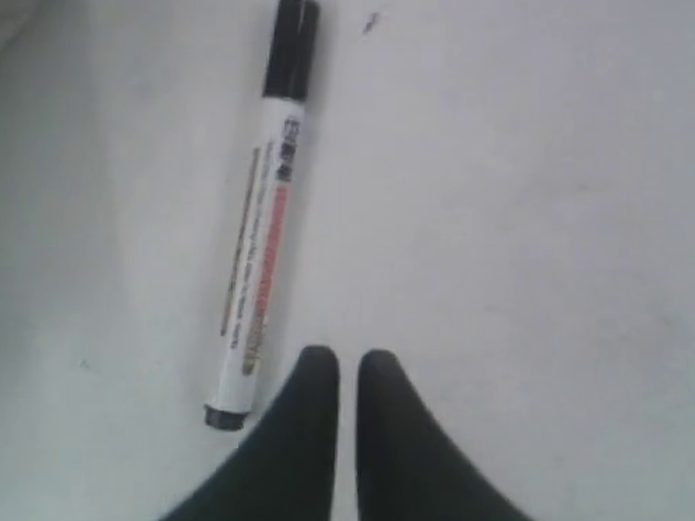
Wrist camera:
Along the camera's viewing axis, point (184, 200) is 23.3cm out.
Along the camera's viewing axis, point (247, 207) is 22.5cm out.
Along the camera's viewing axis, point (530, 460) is 21.4cm out.
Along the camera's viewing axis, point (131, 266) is 23.4cm out.
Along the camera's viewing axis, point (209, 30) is 23.4cm out.
